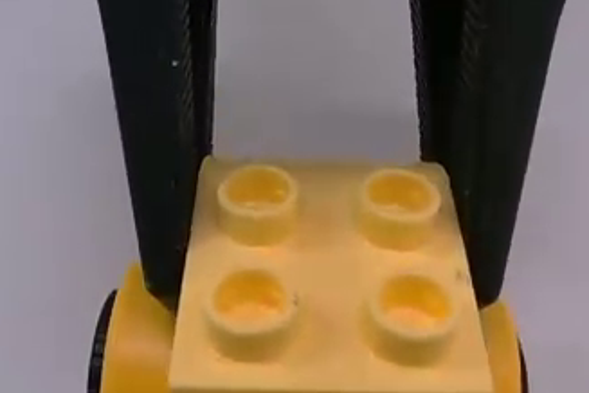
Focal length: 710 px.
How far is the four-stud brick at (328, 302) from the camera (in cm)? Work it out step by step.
Real size ≈ 3.3 cm
Opposite edges: (180, 299), (476, 305)
Size in pixels = √((476 - 180)² + (305 - 299)²) = 296 px
Distance from the camera = focal length · real size / size in pixels = 710 · 3.3 / 296 = 7.9 cm
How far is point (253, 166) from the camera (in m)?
0.090
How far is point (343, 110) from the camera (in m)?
0.182
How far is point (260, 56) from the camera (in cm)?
19.6
